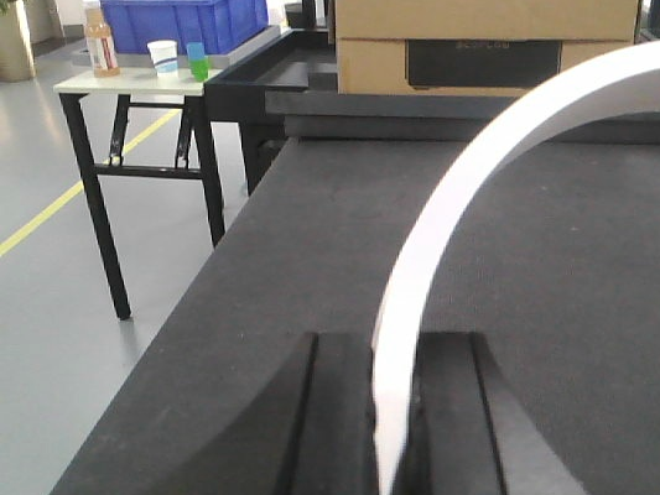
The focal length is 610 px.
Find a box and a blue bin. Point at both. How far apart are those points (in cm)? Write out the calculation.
Box: at (452, 21), depth ≈ 94.9 cm
Blue bin: at (216, 8), depth ≈ 156.0 cm
Difference in the image plane ≈ 56.1 cm
Depth difference = 156.0 - 94.9 = 61.1 cm
Total distance = sqrt(difference in the image plane^2 + depth difference^2) = sqrt(56.1^2 + 61.1^2) = 82.9 cm
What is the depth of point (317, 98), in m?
1.01
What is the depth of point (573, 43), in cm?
94.5
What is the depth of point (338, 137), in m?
1.05
